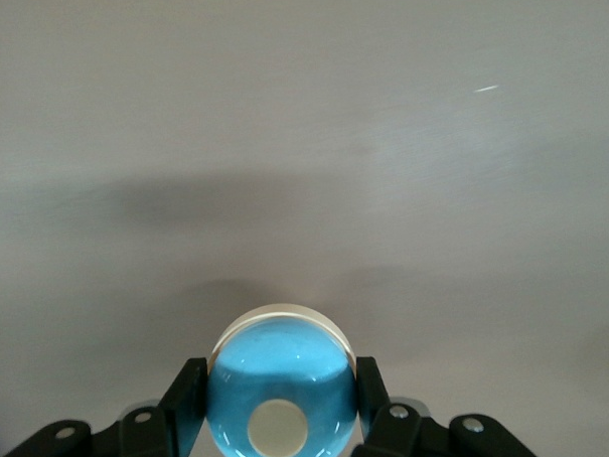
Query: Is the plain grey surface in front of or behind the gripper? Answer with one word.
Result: Behind
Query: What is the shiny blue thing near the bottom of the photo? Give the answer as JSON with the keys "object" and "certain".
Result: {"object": "rounded item with a pale rim and a pale circle, exact kind unclear", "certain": false}
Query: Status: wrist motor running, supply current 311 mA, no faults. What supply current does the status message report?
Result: 311 mA
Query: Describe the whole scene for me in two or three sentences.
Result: Two black gripper fingers sit on either side of a shiny, rounded blue object with a pale rim and a pale circle on it. Behind them is a plain grey surface with soft shadows and a small bright streak at the upper right.
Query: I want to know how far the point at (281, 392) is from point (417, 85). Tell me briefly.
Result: Close to 7.2 inches.
